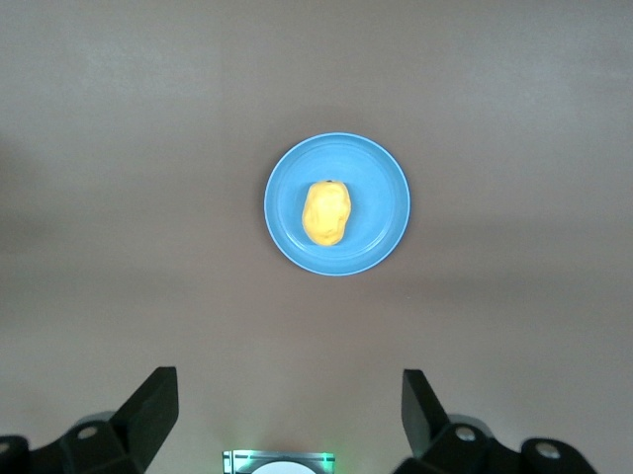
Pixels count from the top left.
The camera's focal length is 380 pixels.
Q1. Please report the left/right offset of the plate at (381, 212) from the gripper.
[1] left 4.0 inches
[2] right 4.0 inches
A1. 2

Q2. Find the gripper displacement, left-right and up-down in the camera view, that aligns it with the potato at (326, 212).
[1] left 1.0 inches, down 2.1 inches
[2] left 1.0 inches, up 2.1 inches
[3] right 1.0 inches, down 2.1 inches
[4] right 1.0 inches, up 2.1 inches
A2. 4

Q3. Please tell me how far I should go up or down in the end effector's frame to center on the plate at (381, 212).
[1] up 2.0 inches
[2] down 2.0 inches
A3. 1

Q4. how far ahead along the gripper direction is the potato at (326, 212)
[1] 13.8 inches
[2] 6.9 inches
[3] 27.3 inches
[4] 3.5 inches
A4. 1

Q5. How far must I push the gripper forward so the fingertips line up with the plate at (381, 212)?
[1] 7.3 inches
[2] 15.2 inches
[3] 31.9 inches
A5. 2

